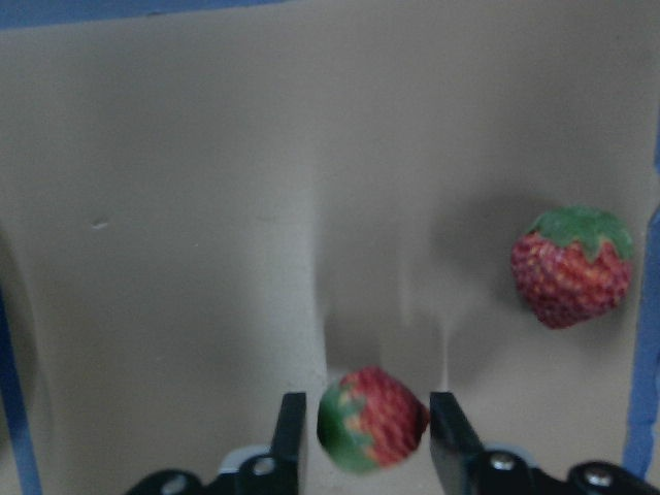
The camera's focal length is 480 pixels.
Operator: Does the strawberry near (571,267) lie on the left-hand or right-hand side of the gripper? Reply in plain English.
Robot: Measured against the claw, the strawberry near (571,267) lies right.
